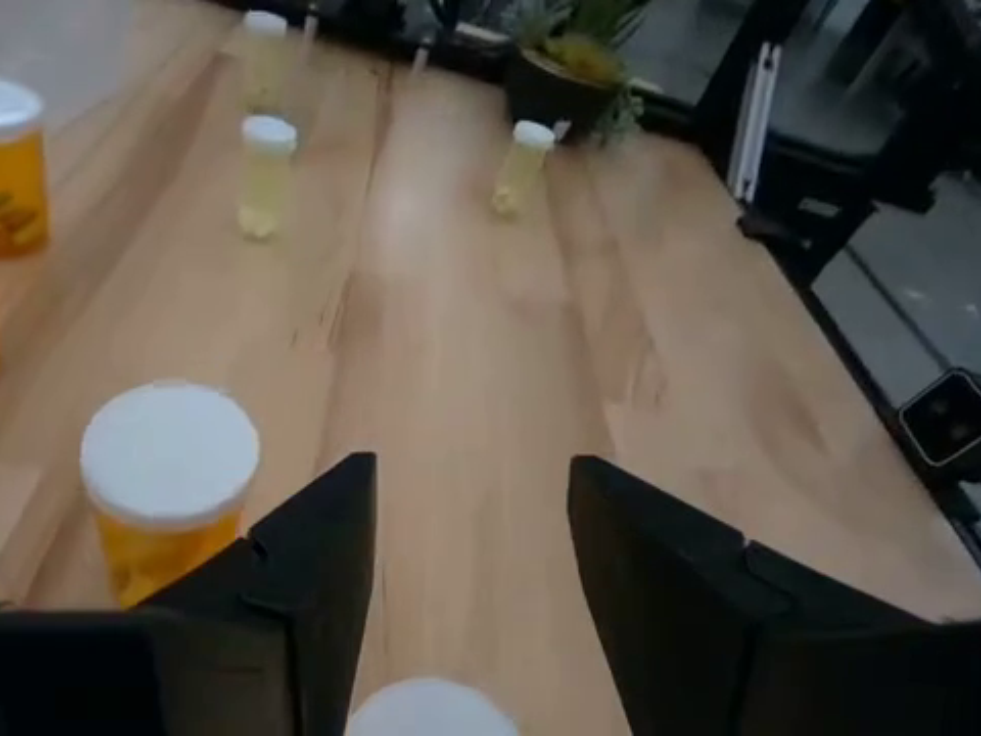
Prompt: Suppose you trimmed away the left half of the picture. Would most of the white cap at pixel (172, 442) remain?
Response: no

Prompt: To slide the white cap at pixel (172, 442) away from the centre of the photo, which side of it should you push on, right or left?
Response: right

